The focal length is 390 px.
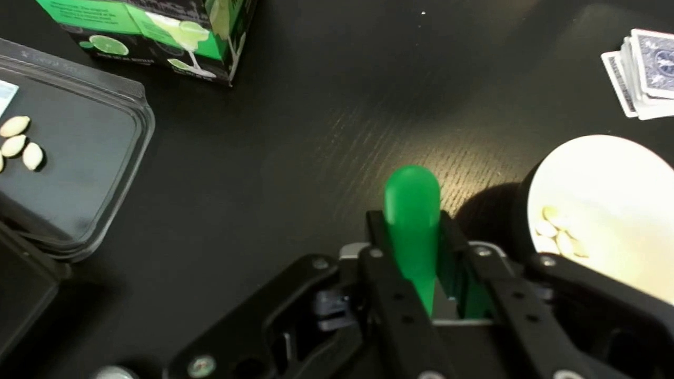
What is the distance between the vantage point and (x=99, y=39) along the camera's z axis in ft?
0.889

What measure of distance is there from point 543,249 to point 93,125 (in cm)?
34.1

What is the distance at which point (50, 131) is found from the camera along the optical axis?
11.02 inches

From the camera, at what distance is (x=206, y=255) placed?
10.70 inches

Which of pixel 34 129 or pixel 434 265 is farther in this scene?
pixel 34 129

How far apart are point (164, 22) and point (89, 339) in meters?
0.209

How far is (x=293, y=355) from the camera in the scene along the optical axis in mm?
104

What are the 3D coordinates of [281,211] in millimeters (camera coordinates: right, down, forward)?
(-42, 14, 284)

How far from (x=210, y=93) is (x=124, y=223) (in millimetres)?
115

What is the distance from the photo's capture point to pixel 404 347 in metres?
0.077

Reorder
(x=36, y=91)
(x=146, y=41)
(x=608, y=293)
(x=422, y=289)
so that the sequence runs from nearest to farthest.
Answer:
(x=608, y=293) < (x=422, y=289) < (x=146, y=41) < (x=36, y=91)

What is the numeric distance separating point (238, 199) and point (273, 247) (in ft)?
0.145

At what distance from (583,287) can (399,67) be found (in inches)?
9.92

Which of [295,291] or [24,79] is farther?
[24,79]

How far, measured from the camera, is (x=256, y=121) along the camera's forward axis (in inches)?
11.78

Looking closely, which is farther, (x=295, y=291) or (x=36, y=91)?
(x=36, y=91)

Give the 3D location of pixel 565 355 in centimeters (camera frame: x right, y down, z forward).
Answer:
(4.3, 3.1, 7.4)

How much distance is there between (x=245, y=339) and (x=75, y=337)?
0.230 meters

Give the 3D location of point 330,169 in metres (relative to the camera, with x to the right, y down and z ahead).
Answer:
(-0.007, -0.017, 0.295)

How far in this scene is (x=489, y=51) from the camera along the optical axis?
0.333m

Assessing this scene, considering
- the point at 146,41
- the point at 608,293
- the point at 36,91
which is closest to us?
the point at 608,293

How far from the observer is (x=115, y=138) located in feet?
0.929

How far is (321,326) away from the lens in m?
0.121
